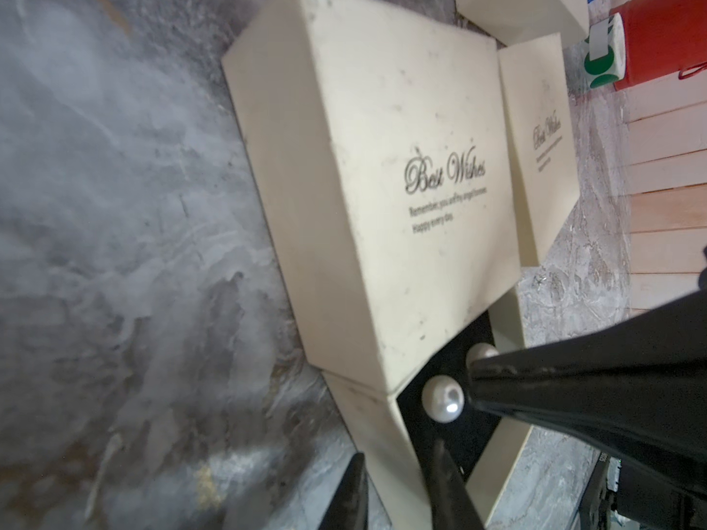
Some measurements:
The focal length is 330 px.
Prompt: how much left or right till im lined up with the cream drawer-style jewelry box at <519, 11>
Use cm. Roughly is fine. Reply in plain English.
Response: The left/right gap between the gripper fingers and the cream drawer-style jewelry box at <519, 11> measures 6cm right.

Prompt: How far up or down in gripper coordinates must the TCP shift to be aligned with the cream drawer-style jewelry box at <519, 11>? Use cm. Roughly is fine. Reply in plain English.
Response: The gripper's vertical error to the cream drawer-style jewelry box at <519, 11>, expressed in its own frame, is 12cm up.

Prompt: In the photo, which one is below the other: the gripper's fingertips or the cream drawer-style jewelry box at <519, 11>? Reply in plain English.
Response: The gripper's fingertips appear below the cream drawer-style jewelry box at <519, 11> in the photo.

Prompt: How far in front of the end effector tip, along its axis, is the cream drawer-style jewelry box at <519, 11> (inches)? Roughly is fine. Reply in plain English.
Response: Along the tool axis, the cream drawer-style jewelry box at <519, 11> sits beyond the tool tip by 5in.

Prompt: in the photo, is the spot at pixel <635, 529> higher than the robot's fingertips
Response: No.

